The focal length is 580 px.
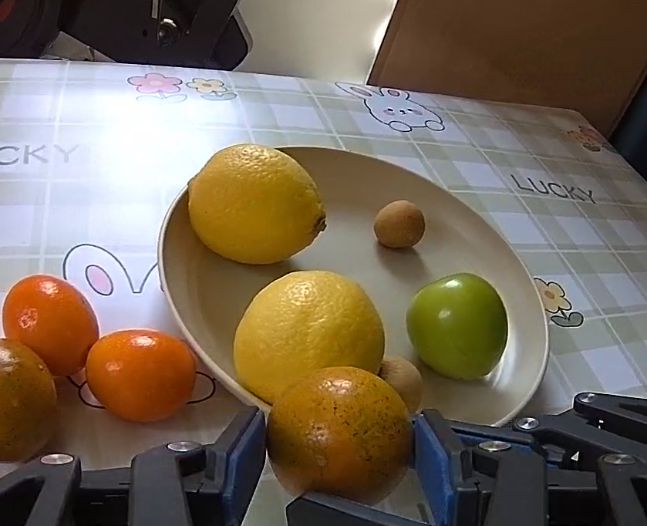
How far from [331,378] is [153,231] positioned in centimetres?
17.2

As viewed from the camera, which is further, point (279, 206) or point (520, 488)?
point (279, 206)

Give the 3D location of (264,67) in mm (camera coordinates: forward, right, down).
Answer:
(1275, -136, -451)

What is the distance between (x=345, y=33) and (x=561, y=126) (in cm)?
76.5

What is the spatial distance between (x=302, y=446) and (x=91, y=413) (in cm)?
11.0

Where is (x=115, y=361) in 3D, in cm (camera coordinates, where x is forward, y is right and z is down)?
(19.2, -7.3, 3.4)

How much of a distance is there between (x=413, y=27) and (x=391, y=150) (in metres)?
0.293

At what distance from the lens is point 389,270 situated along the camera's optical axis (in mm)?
306

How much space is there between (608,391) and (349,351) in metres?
0.182

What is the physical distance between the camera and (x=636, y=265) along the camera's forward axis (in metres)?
0.399

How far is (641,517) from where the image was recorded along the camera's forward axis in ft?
0.227

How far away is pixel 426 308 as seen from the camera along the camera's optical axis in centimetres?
24.8

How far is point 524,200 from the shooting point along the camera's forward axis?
414 millimetres

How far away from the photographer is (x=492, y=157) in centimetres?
45.1

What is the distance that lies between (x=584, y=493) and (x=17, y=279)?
241mm

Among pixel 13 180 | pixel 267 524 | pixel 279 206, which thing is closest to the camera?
pixel 267 524

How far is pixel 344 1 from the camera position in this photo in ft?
3.816

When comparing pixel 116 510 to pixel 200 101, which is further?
pixel 200 101

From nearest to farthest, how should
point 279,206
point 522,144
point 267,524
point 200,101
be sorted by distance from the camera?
point 267,524 < point 279,206 < point 200,101 < point 522,144

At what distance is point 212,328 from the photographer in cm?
24.2

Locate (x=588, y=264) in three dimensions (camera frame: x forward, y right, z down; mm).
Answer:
(377, 186, 0)

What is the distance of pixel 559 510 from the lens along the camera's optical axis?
9.1 centimetres
